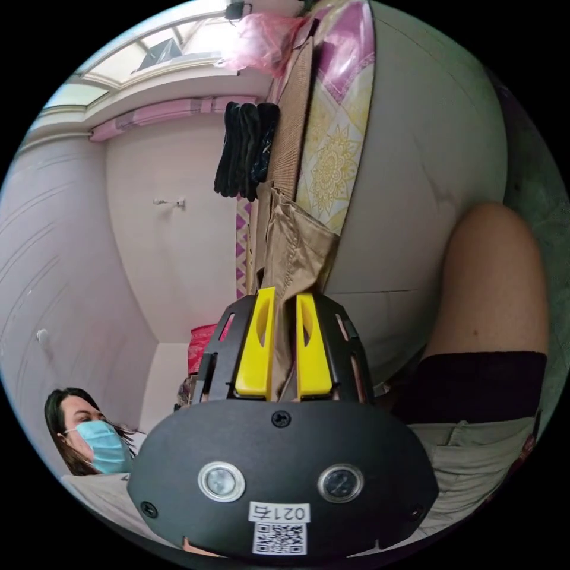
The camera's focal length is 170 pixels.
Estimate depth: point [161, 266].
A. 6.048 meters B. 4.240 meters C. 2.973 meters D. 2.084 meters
D. 2.084 meters

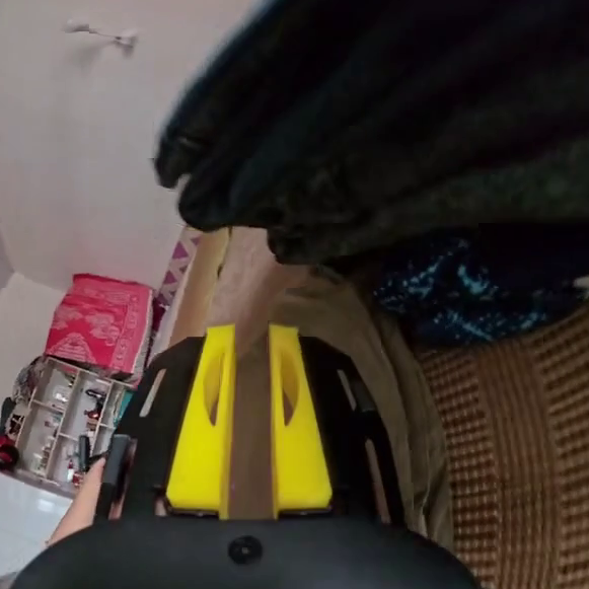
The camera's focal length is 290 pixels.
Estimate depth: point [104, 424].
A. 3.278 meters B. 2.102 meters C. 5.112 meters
B. 2.102 meters

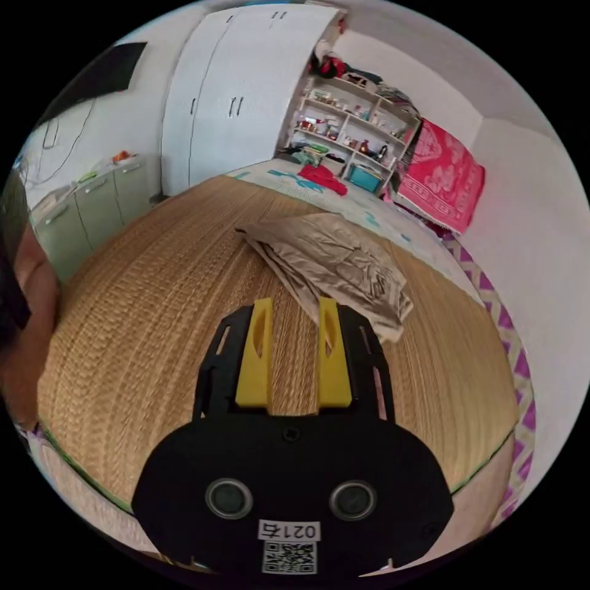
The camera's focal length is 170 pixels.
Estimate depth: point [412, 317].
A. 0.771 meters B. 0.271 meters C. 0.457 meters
C. 0.457 meters

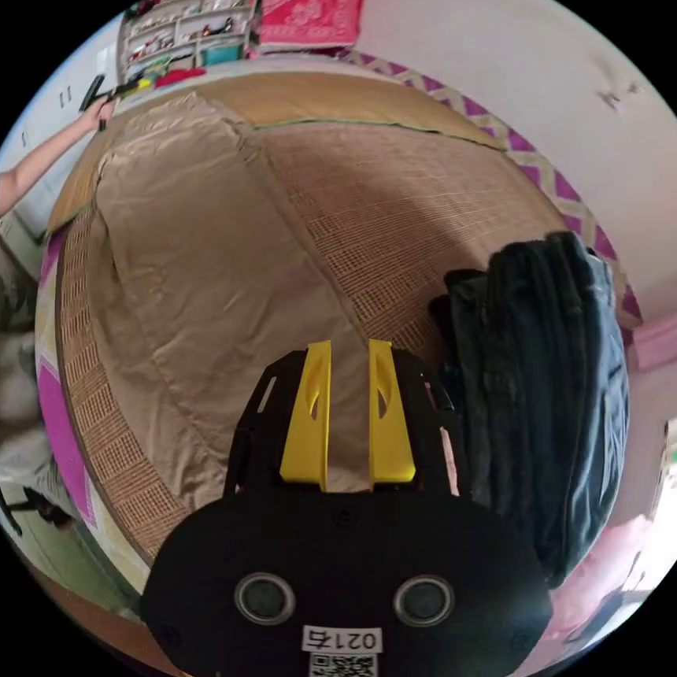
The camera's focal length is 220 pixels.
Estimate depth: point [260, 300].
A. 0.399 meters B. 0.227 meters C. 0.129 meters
B. 0.227 meters

